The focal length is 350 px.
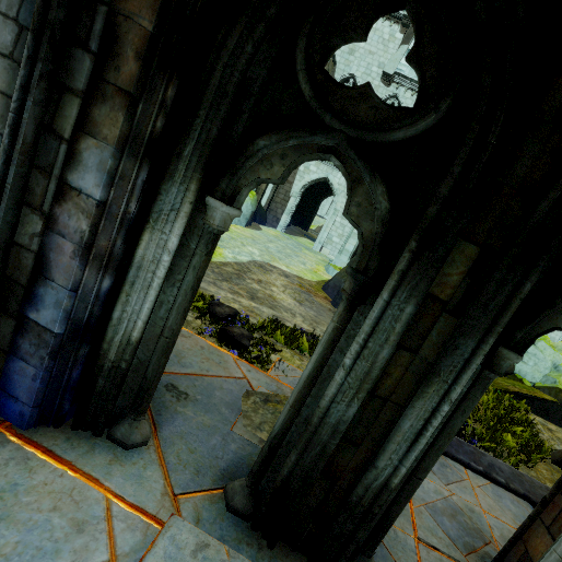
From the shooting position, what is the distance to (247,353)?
572 cm

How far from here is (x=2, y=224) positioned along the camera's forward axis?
241cm

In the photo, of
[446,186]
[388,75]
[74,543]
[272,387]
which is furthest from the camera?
[388,75]

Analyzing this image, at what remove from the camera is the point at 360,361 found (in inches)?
93.6

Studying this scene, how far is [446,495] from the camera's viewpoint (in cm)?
424

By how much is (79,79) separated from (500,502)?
653cm

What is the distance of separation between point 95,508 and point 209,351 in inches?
104

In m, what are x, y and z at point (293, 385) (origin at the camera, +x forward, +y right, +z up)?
(5.18, 0.19, -1.56)

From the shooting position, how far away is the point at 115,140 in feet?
7.34

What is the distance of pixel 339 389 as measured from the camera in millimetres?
2438

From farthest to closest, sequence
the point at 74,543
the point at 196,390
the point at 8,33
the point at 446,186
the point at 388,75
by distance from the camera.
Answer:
the point at 388,75, the point at 196,390, the point at 8,33, the point at 74,543, the point at 446,186

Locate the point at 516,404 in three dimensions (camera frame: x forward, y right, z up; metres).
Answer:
(7.90, 5.57, -2.91)

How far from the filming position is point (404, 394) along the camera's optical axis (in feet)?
7.75

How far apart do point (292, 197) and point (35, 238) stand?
23.3 metres

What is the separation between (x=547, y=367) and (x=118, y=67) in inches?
1075

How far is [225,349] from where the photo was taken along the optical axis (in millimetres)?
5615

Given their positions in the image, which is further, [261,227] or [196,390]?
[261,227]

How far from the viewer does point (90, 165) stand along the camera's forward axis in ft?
7.56

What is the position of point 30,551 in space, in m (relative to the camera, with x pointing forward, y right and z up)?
(2.10, -1.46, -1.58)

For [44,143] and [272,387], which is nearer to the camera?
[44,143]

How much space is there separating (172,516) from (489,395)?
8289mm

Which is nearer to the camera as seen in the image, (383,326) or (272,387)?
(383,326)

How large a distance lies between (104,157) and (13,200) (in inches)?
26.5
